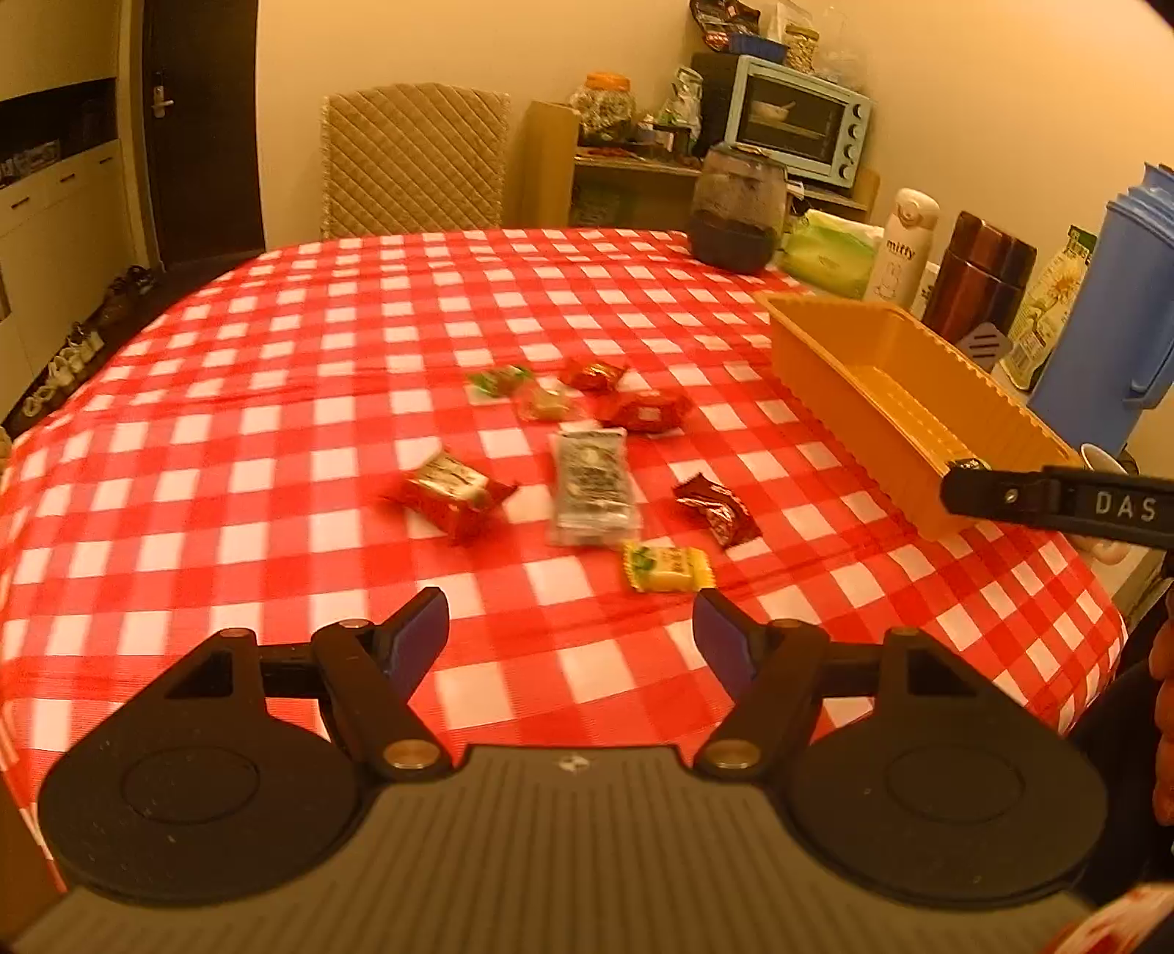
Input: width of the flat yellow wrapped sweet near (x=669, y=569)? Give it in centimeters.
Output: 2.4 cm
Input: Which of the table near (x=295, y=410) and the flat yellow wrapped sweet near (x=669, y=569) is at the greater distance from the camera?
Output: the table
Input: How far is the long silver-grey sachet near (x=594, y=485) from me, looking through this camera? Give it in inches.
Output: 11.7 in
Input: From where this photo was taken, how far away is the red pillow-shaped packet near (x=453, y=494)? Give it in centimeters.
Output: 26.8 cm
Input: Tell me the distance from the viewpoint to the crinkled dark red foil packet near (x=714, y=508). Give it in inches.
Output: 11.9 in
